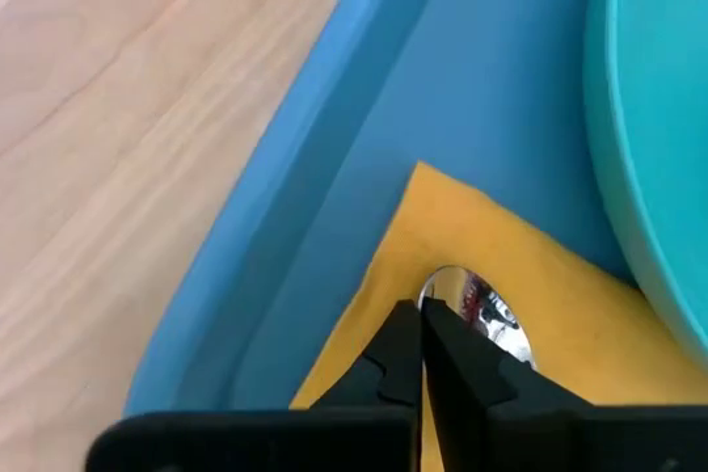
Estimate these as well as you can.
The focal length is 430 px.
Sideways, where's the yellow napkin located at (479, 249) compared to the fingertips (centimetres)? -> 1.9 cm to the right.
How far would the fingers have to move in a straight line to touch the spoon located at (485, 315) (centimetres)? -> 1.9 cm.
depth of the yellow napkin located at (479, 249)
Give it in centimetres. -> 11.9 cm.
